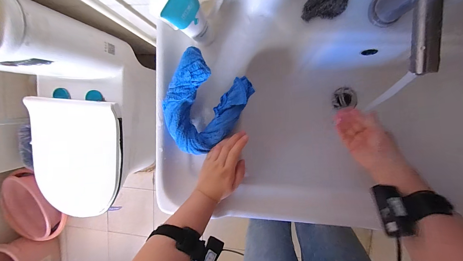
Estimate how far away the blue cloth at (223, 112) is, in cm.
39.9
